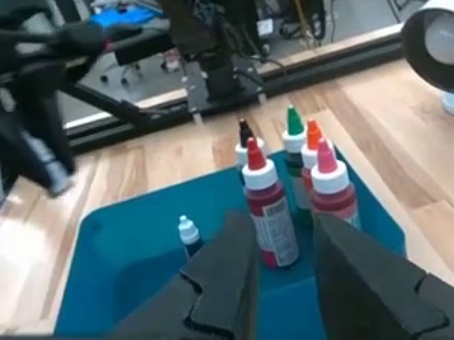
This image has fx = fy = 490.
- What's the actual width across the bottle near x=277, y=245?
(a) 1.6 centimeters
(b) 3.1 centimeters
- b
